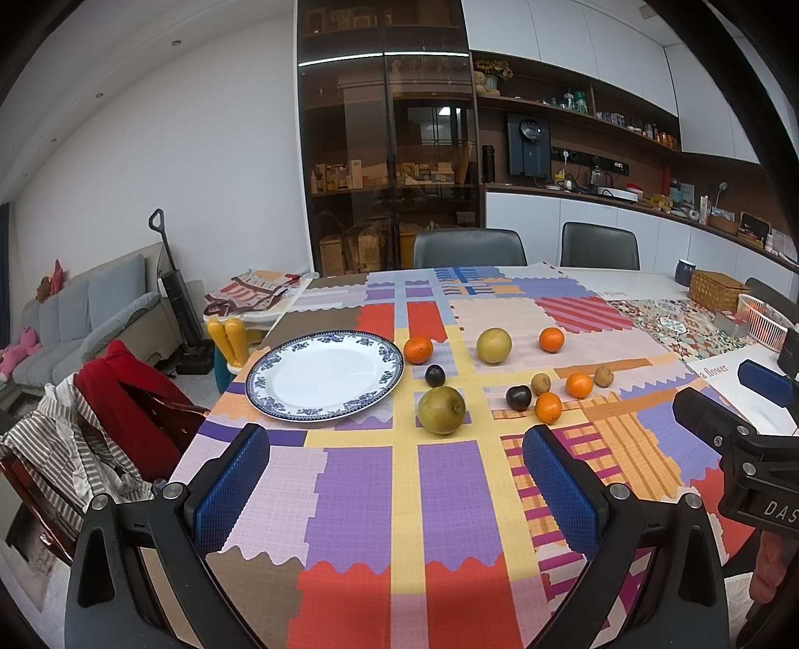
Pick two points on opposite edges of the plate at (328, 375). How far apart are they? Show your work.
True size ≈ 21.3 cm
Edges: (245, 392), (403, 360)
Apparent size = √((403 - 245)² + (392 - 360)²) = 161 px
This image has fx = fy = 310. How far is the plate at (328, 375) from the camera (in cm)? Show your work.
Depth = focal length × true size / apparent size = 310 × 21.3 / 161 = 41.0 cm
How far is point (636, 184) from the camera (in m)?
1.459
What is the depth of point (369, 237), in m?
1.494
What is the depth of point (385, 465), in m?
0.273
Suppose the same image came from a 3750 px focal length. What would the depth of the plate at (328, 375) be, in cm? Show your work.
Depth = focal length × true size / apparent size = 3750 × 21.3 / 161 = 496.1 cm
